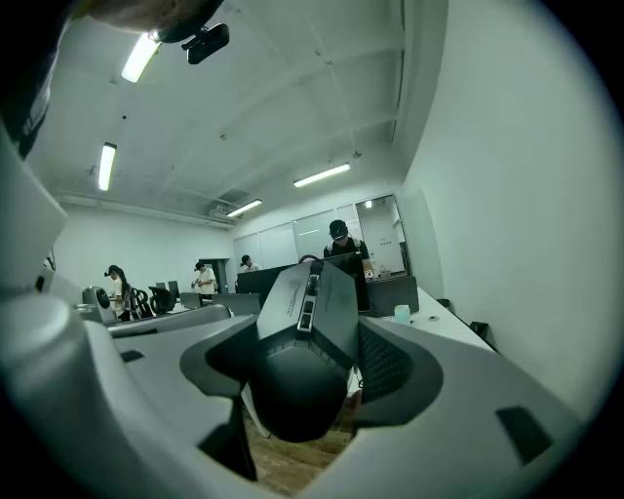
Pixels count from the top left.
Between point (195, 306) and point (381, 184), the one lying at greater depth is point (381, 184).
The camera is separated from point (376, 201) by 3.22 meters.
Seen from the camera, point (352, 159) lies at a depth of 3.20 meters.
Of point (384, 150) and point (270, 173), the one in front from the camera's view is point (384, 150).
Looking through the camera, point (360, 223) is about 3.22 meters away.
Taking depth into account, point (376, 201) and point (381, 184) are 0.41 meters apart.
